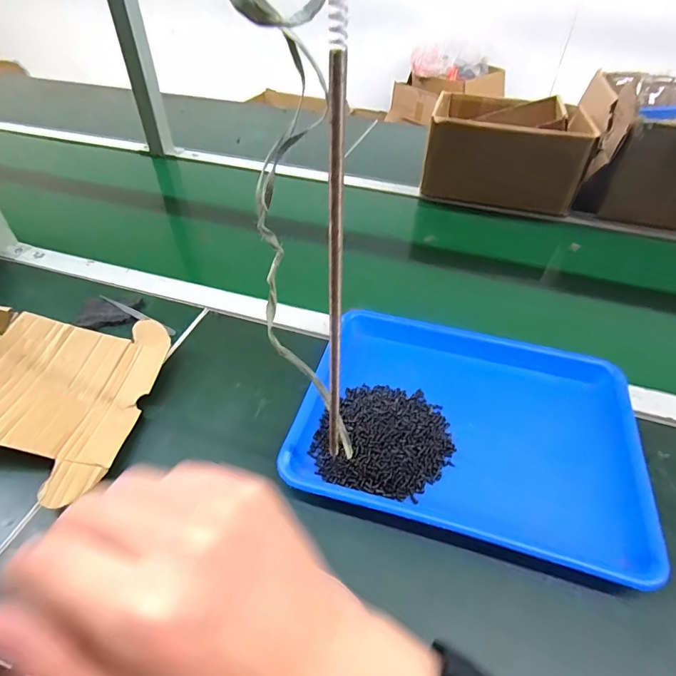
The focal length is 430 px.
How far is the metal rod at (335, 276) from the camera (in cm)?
27.8
